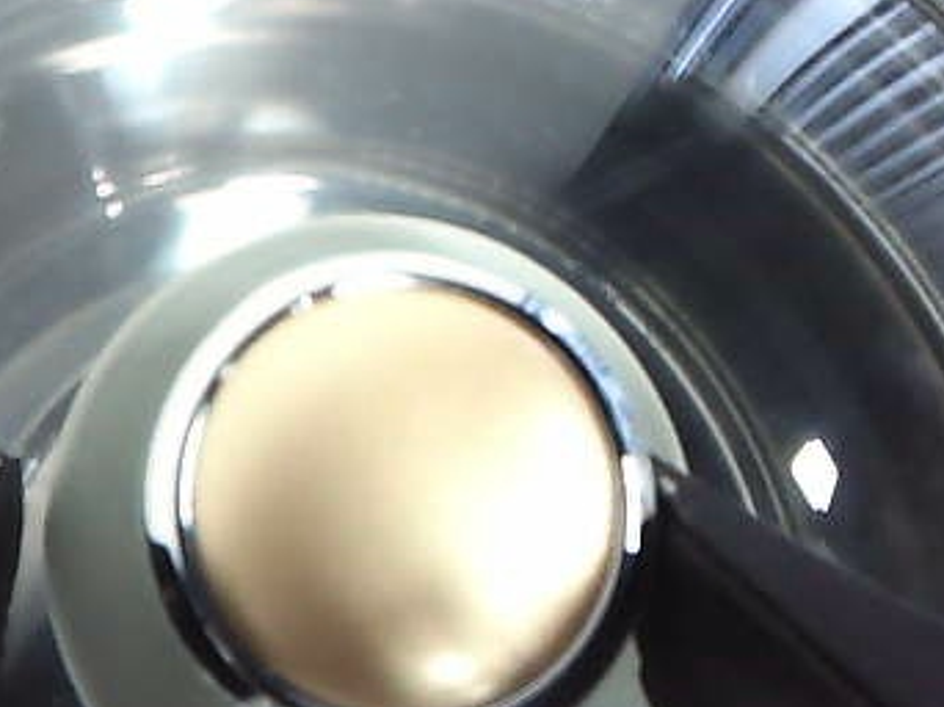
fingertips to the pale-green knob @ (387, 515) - 28 millimeters
